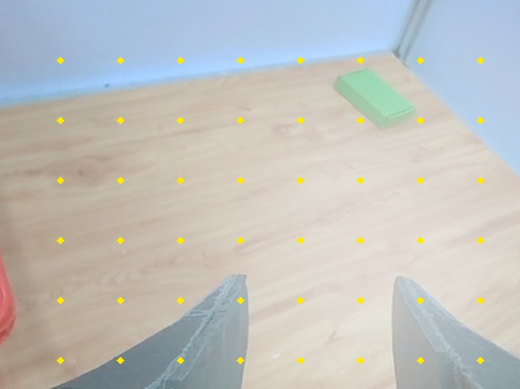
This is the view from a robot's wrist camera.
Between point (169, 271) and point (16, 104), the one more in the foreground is point (169, 271).
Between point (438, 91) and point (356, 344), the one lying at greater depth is point (438, 91).
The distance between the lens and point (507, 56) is 99.5 cm.
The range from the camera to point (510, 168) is 97.2 cm.
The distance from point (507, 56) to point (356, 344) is 64.5 cm.
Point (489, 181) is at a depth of 92.9 cm.
